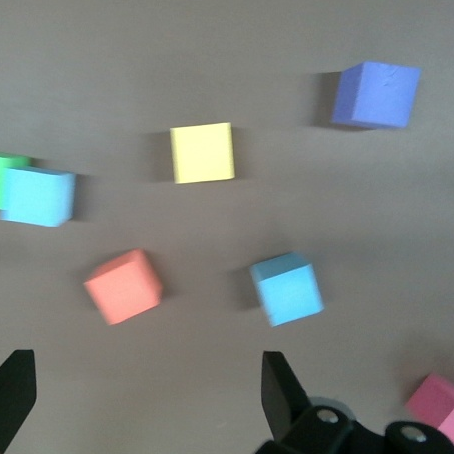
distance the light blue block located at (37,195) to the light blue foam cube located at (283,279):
30.0 centimeters
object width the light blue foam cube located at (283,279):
6.8 centimeters
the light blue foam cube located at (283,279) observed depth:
45.5 centimeters
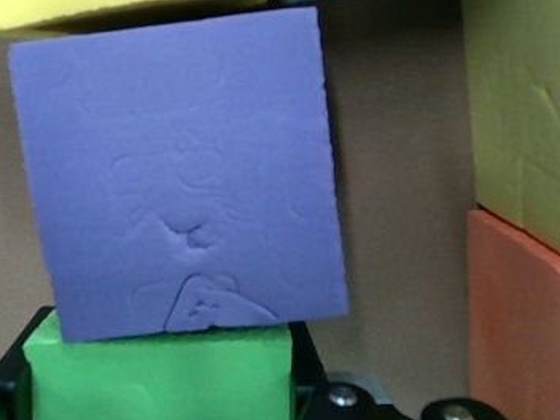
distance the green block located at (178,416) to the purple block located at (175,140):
5.5 centimeters
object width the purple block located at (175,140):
5.9 centimeters
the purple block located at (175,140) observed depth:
11.9 centimeters
